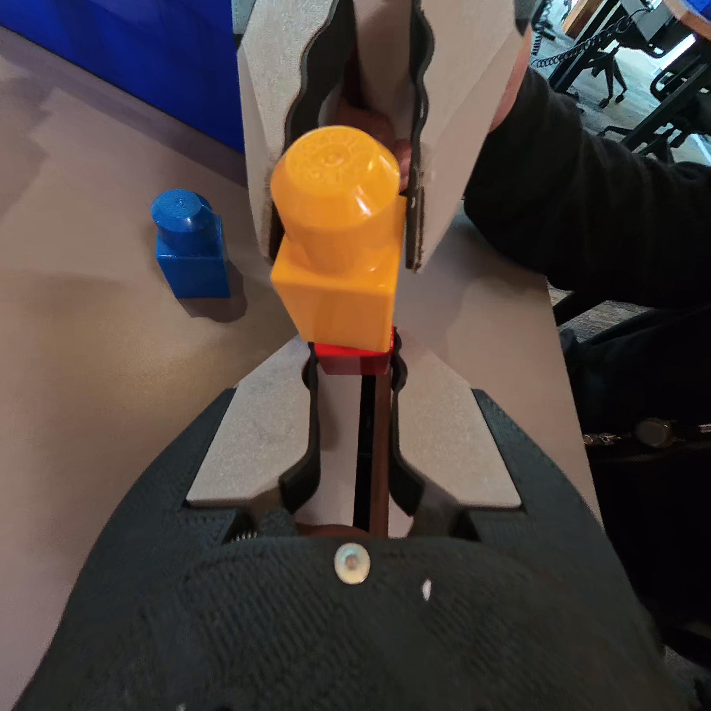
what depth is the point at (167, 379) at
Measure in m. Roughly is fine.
0.16 m
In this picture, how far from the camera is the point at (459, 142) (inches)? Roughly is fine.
3 in
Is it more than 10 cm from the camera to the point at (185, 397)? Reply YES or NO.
YES
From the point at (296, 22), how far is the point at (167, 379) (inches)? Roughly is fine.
6 in
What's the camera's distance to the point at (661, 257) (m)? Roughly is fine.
0.26 m
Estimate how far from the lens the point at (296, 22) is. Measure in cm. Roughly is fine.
8 cm
